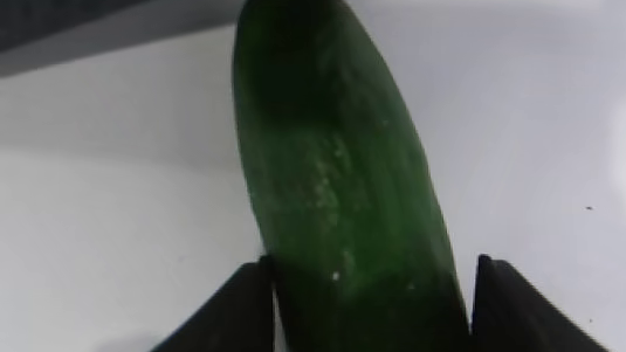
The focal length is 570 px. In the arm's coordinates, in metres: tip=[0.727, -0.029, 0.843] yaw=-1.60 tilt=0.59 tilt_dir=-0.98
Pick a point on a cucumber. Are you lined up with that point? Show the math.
Cucumber: at (339, 232)
Going straight down, the gripper lands at: (371, 294)
Offset right in the image ≈ -0.012 m
Offset up in the image ≈ 0.017 m
Image right, in the arm's axes = (cos(yaw), sin(yaw)) = (cos(-1.60), sin(-1.60)) = (-0.029, -1.000)
Image up, in the arm's axes = (-sin(yaw), cos(yaw)) = (1.000, -0.029)
Move = offset right × image right + offset up × image up = -0.012 × (-0.029, -1.000) + 0.017 × (1.000, -0.029) = (0.017, 0.012) m
Goal = tip + move = (0.727, -0.029) + (0.017, 0.012) = (0.744, -0.017) m
Distance to move = √(0.017² + 0.012²) = 0.021 m
Lined up (within 0.02 m)? 0.021 ≥ 0.02, so no
